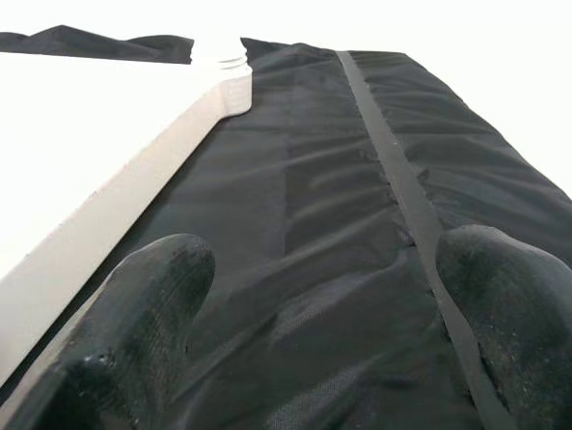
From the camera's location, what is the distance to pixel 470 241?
0.290 feet

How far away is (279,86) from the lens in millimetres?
425

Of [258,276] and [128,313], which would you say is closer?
[128,313]

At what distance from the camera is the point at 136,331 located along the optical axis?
0.064 metres

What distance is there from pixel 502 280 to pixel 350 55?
0.483 m

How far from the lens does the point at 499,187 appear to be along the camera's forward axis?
24.0 centimetres

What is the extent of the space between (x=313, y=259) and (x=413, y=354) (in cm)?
6.3

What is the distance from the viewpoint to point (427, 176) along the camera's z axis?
0.828ft

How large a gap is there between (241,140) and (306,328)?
0.637ft

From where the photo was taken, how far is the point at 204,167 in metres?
0.277

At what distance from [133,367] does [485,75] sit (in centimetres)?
53.9

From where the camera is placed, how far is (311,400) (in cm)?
13.1

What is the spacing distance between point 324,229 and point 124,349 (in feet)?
0.504

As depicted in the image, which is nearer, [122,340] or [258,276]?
[122,340]

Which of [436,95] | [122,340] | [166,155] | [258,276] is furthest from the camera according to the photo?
[436,95]

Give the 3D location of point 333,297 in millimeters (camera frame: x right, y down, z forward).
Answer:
(20, 35, 166)

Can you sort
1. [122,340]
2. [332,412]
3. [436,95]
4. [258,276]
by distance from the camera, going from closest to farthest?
[122,340] → [332,412] → [258,276] → [436,95]

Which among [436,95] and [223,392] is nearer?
[223,392]

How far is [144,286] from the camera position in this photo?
0.071 metres

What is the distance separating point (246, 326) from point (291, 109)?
253 millimetres

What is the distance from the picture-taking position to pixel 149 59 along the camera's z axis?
1.578 ft

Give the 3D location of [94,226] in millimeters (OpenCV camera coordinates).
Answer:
(-87, 5, 179)

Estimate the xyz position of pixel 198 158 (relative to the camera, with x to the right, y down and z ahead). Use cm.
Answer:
(-6.4, -4.1, 28.7)
